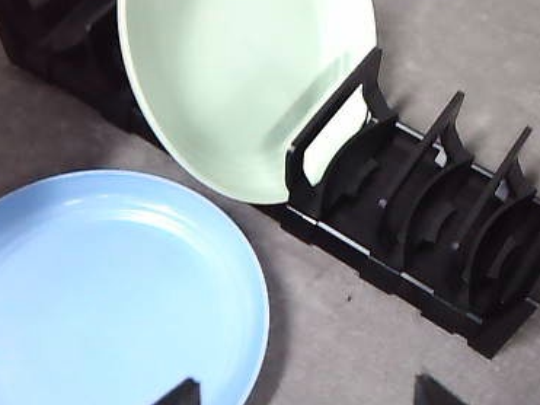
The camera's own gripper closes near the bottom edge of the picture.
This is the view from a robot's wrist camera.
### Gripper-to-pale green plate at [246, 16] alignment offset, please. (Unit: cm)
3.8 centimeters to the left, 5.4 centimeters up

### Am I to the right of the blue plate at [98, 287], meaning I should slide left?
yes

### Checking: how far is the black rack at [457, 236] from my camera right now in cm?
about 35.6 centimeters

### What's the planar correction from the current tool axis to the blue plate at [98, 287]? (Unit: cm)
12.7 centimeters to the left, 10.0 centimeters down

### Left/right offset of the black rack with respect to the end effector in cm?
8.2 centimeters to the right

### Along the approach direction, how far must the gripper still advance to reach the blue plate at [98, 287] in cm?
about 26.0 centimeters

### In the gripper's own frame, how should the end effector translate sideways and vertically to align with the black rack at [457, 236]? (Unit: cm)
8.2 centimeters to the right, 5.4 centimeters down

